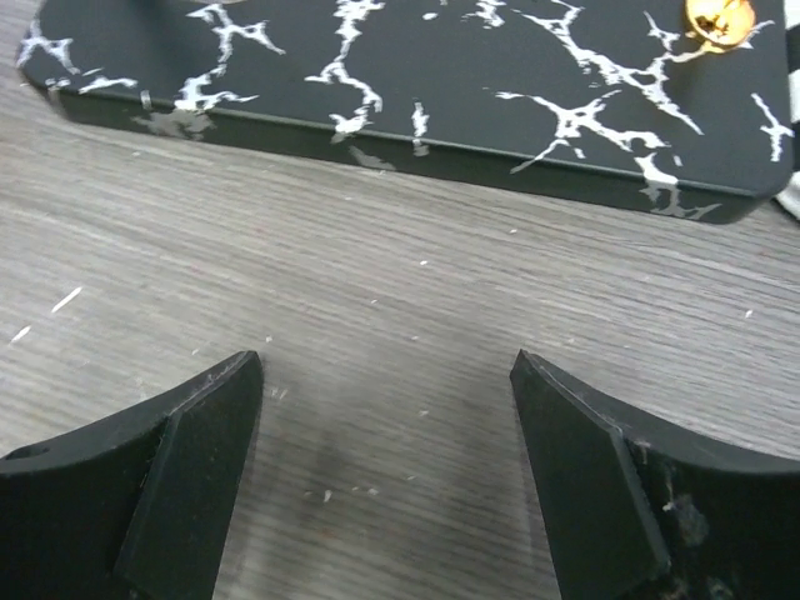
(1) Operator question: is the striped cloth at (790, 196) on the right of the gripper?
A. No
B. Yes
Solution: B.
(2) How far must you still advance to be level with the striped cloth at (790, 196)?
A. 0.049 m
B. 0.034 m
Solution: A.
